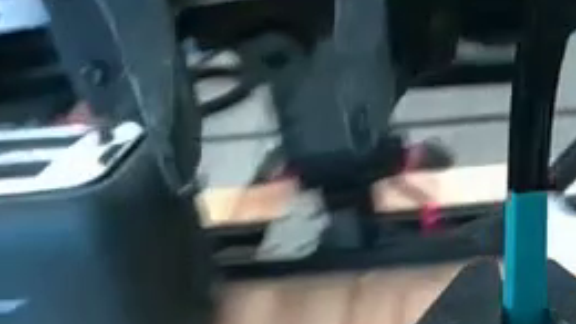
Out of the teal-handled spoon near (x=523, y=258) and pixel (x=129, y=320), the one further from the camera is pixel (x=129, y=320).
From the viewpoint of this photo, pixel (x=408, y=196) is 73.9 cm away.
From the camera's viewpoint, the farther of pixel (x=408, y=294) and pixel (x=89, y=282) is pixel (x=408, y=294).
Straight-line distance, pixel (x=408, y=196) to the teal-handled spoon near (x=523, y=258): 65.8 cm.
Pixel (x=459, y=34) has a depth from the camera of 18.5 cm.
